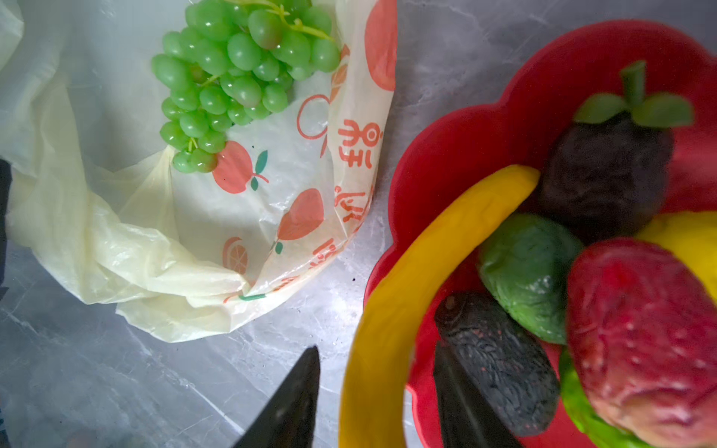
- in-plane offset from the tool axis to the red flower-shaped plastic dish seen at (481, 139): Right 0.062m / up 0.062m
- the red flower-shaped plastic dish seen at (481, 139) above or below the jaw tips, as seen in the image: Above
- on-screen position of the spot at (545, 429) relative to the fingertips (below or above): Below
